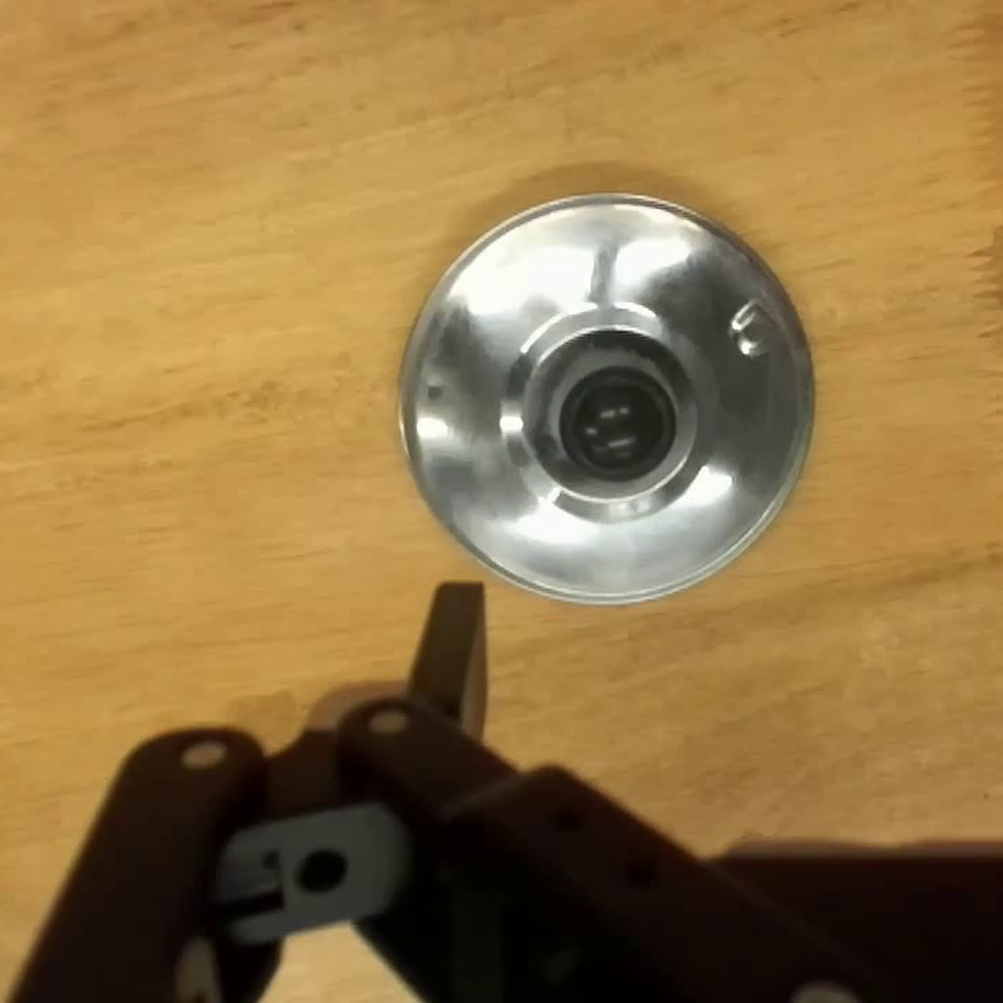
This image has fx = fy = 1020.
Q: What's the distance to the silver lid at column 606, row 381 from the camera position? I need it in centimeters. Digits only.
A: 21.9
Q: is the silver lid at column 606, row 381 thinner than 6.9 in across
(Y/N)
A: Y
